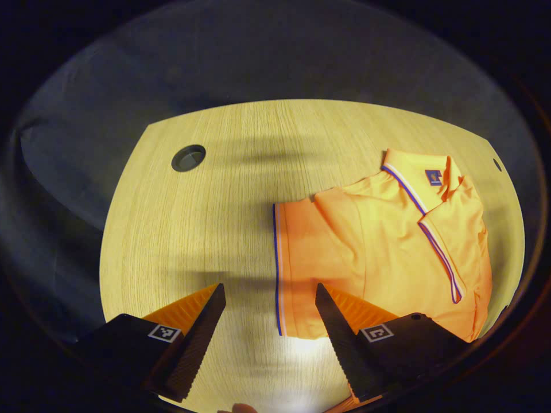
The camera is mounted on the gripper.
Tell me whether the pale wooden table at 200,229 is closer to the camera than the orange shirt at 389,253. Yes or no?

no

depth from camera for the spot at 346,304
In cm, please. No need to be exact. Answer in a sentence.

The z-distance from the camera to the spot at 346,304 is 11 cm.

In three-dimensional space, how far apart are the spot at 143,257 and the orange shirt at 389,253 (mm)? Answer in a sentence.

The distance of the spot at 143,257 from the orange shirt at 389,253 is about 306 mm.

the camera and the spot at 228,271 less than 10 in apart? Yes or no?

yes

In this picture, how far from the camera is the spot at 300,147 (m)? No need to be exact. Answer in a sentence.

The distance between the lens and the spot at 300,147 is 0.26 m.

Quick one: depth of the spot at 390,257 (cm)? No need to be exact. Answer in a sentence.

Along the camera's viewing axis, the spot at 390,257 is 17 cm out.

